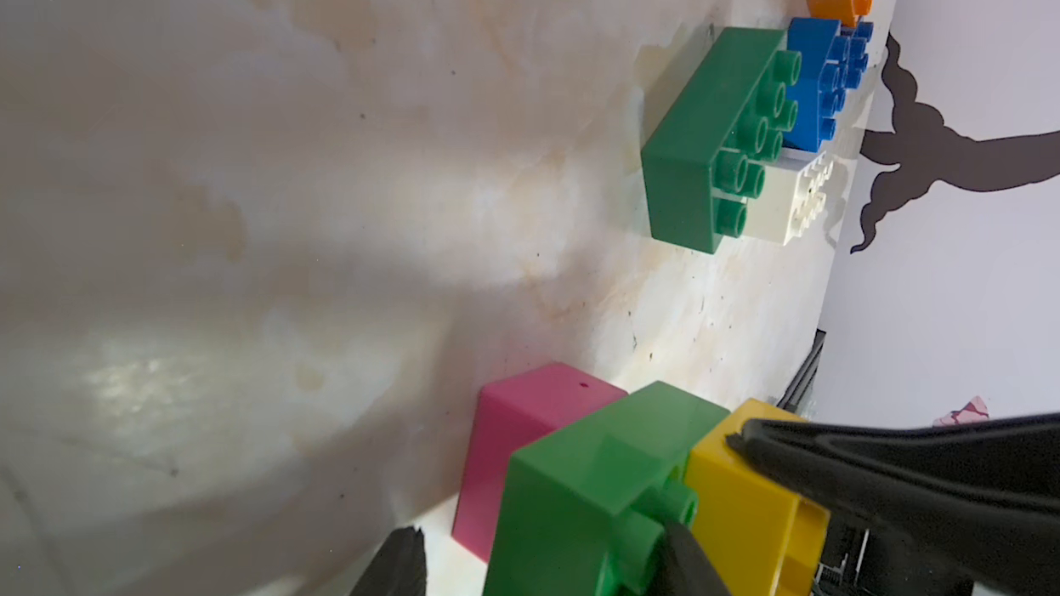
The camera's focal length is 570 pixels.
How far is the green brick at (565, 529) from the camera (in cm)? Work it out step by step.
Physical span ≈ 2.4 cm
Edges: (501, 503), (656, 566)
Span in pixels = √((656 − 501)² + (566 − 503)²) = 167 px
Distance from the camera = focal length × physical span / span in pixels = 570 × 2.4 / 167 = 8.2 cm
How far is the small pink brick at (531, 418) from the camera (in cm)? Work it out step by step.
Physical span ≈ 3.6 cm
Edges: (457, 507), (573, 368)
Span in pixels = √((573 − 457)² + (507 − 368)²) = 181 px
Distance from the camera = focal length × physical span / span in pixels = 570 × 3.6 / 181 = 11.3 cm
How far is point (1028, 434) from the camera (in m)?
0.112
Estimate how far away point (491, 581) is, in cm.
9.2
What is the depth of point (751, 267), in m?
0.290
